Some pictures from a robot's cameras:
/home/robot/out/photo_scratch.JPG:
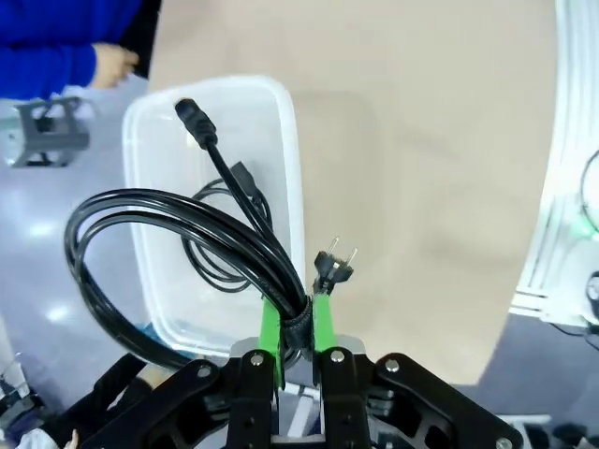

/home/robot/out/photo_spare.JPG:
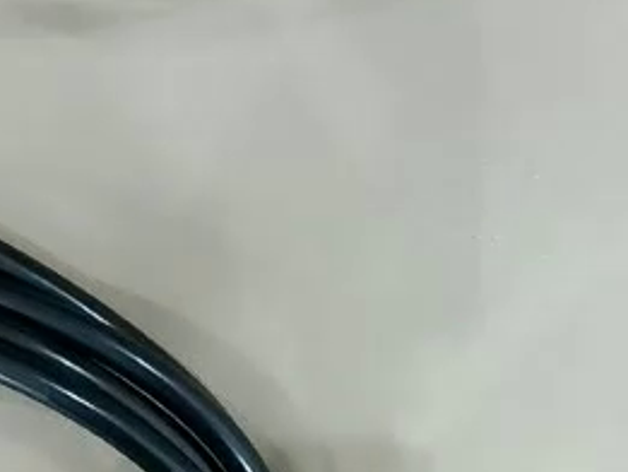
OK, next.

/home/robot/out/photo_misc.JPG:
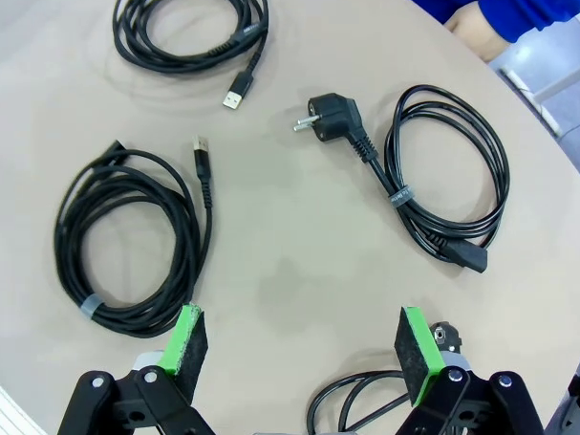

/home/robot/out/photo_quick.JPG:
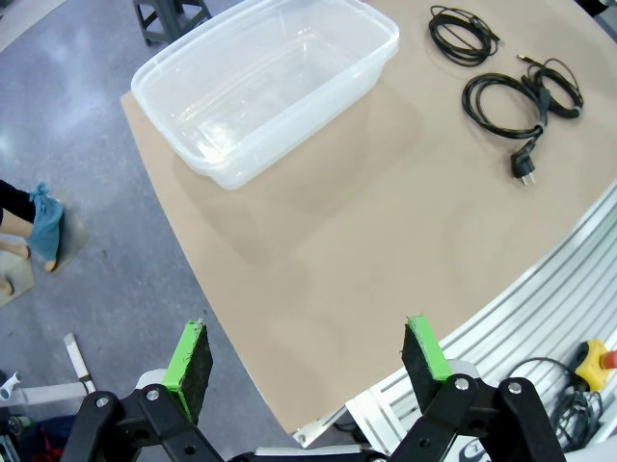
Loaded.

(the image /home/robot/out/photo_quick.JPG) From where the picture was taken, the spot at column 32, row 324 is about 1.31 meters away.
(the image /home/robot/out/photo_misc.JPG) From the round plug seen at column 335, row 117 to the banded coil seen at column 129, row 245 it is 0.19 meters.
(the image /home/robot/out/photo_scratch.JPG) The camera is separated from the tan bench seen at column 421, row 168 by 0.41 meters.
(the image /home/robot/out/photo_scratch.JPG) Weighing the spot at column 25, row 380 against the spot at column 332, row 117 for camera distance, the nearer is the spot at column 332, row 117.
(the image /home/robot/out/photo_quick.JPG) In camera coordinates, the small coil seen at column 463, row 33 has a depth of 0.55 meters.
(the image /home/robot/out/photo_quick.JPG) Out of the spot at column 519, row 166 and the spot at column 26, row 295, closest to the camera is the spot at column 519, row 166.
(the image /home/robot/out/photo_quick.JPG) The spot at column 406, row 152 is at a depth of 0.48 meters.
